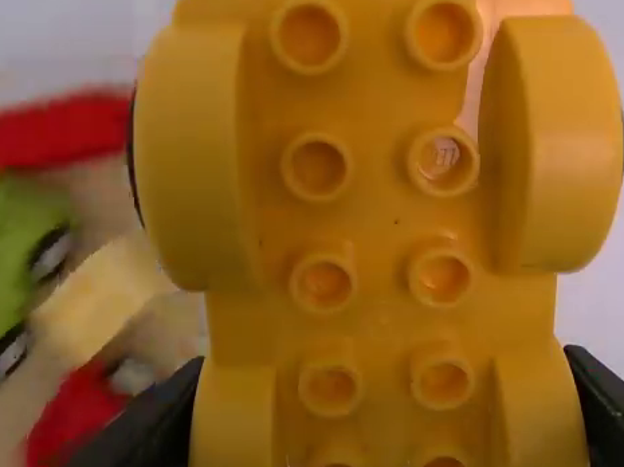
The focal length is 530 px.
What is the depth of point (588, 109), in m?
0.065
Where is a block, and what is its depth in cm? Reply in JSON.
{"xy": [377, 307], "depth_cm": 7.8}
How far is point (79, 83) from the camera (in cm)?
24.8
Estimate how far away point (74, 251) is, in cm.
24.1
